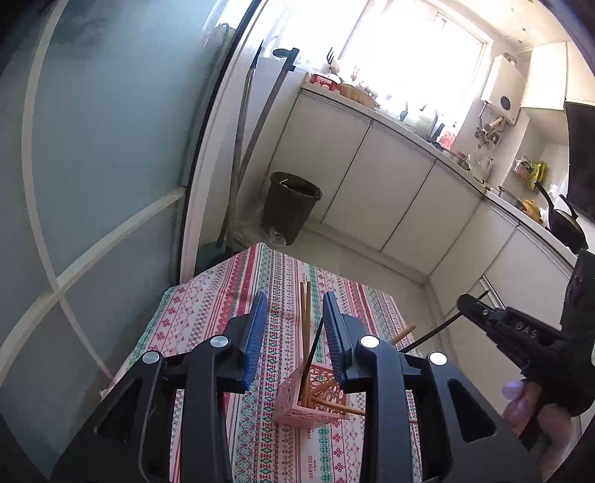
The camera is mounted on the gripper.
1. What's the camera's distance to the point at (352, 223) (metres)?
1.284 m
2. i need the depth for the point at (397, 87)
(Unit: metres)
1.335 m
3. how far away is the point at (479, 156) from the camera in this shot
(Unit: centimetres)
129.5 cm
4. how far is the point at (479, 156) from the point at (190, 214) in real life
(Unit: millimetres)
1982 mm
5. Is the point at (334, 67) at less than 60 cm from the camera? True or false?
false
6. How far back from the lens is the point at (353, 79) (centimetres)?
136.1 cm
